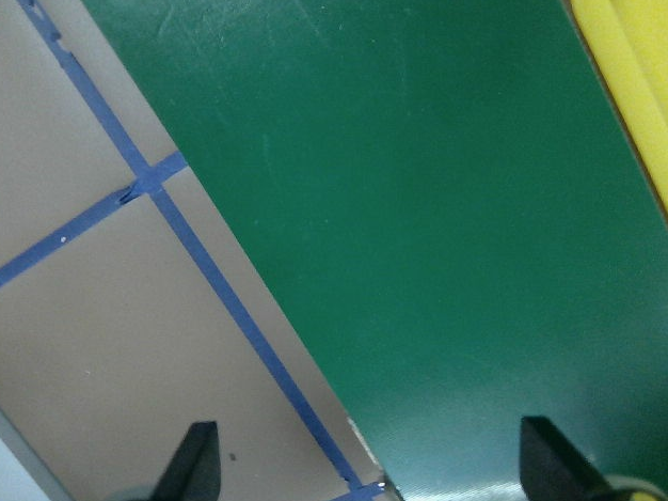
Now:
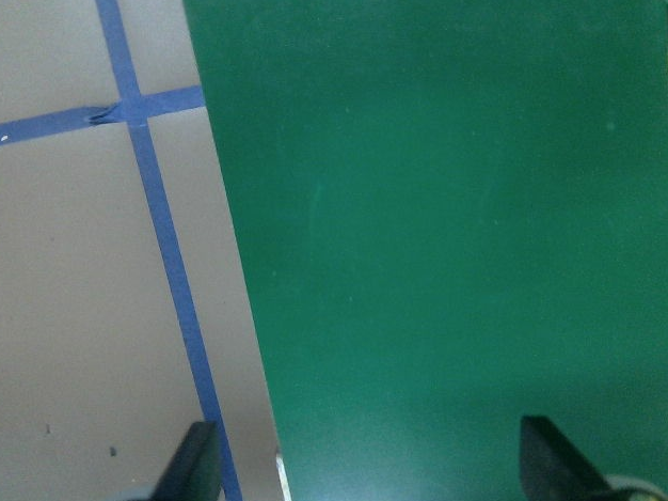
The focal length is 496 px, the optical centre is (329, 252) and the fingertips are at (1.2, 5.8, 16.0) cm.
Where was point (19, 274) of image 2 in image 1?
[113, 341]
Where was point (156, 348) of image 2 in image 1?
[237, 364]
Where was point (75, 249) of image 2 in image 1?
[146, 307]
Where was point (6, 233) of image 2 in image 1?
[92, 313]
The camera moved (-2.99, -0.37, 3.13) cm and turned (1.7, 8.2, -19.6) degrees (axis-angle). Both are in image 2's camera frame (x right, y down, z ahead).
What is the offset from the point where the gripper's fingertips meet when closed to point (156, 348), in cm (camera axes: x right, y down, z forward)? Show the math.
In image 1: (237, 364)
Lens distortion: small
Corrected for the turn = (237, 364) rotated by (-1.7, -8.2, 19.6) degrees = (124, 333)
Shift in x = 124 - 156 = -32 px
Pixels from centre = 124 - 329 = -205 px
Depth = (focal length * move right - pixels from centre * move ahead) / shift = (496 * (-2.99) - (-205) * 3.13) / (-32) = (-1483.04 - (-641.65)) / (-32) = -841.39 / (-32) = 26.3 cm
Right of the camera = (x - centre x) * depth / focal length = (156 - 329) * 26.3 / 496 = -9.2 cm
Down from the camera = (y - centre y) * depth / focal length = (348 - 252) * 26.3 / 496 = 5.1 cm
From the fingertips = (right, down, depth) - fingertips = (-9.2, 5.1, 26.3) - (1.2, 5.8, 16.0) = (-10.4, -0.7, 10.3) cm
Between the fingers? no
